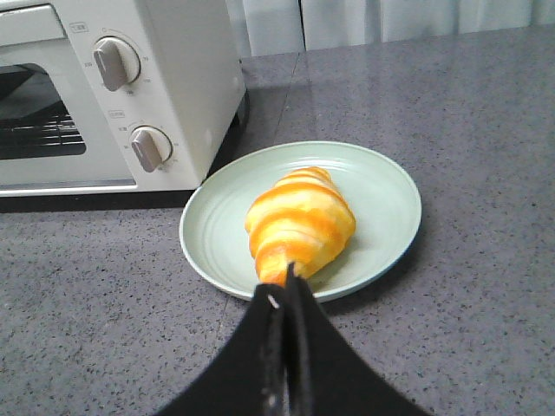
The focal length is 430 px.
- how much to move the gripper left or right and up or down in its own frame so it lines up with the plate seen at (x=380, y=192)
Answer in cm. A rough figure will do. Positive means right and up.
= (9, -6)
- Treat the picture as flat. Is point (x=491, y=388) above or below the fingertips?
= below
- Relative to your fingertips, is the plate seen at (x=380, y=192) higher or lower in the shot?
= higher
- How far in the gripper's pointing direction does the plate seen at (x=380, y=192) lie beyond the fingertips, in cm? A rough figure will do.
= 25
